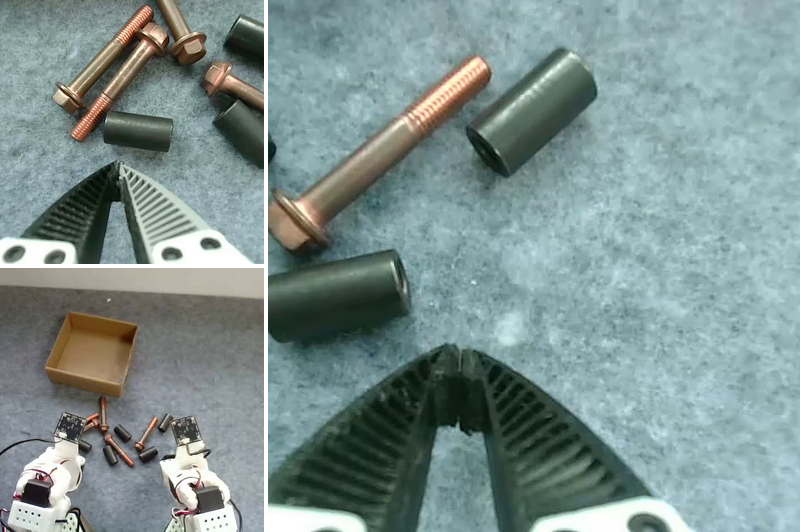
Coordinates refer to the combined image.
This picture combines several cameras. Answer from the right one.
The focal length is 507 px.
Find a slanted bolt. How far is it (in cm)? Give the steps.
Location: (377, 143)
Endpoints: (274, 236), (461, 107)
Apparent size = √((461 − 274)² + (236 − 107)²) = 227 px
Physical size ≈ 6.1 cm
Depth = focal length × physical size / apparent size = 507 × 6.1 / 227 = 13.6 cm
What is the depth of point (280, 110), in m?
0.15
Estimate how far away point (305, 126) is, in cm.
14.6
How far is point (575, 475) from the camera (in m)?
0.09
